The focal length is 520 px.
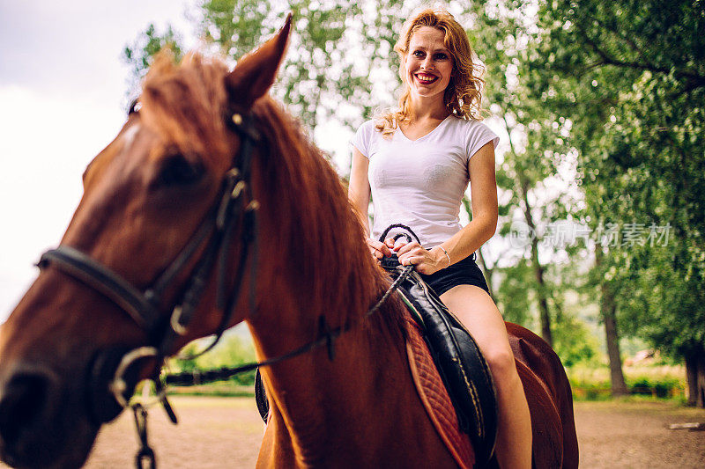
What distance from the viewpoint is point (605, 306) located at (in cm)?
2436

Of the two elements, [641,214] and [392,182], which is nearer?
[392,182]

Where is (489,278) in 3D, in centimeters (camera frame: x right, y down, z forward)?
(665, 214, 2517)

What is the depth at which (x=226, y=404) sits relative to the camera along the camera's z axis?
2338cm

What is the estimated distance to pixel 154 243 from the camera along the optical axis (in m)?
1.25

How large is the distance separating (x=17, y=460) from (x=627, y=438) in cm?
1578

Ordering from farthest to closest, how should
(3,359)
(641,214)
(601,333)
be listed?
(601,333), (641,214), (3,359)

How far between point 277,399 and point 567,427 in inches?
114

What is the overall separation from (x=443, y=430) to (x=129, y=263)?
1.32 m

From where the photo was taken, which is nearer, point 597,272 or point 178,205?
point 178,205

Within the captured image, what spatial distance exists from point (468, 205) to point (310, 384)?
73.3 feet

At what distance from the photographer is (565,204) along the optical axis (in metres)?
13.2

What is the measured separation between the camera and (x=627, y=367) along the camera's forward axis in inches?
1352

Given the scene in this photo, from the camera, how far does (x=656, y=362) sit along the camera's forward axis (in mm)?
27469

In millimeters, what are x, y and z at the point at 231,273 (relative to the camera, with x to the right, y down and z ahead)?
(-330, 106, 1413)

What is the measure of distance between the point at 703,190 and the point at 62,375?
30.2 ft

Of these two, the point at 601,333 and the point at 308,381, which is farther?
the point at 601,333

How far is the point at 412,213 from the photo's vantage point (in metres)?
2.65

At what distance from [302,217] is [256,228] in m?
0.20

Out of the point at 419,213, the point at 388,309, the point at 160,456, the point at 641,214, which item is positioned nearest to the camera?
the point at 388,309

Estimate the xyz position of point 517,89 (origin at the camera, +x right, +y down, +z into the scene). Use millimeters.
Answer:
(3409, -3000, 10695)

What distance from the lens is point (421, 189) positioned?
2.65 meters

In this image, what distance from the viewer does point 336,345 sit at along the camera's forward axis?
1744 millimetres
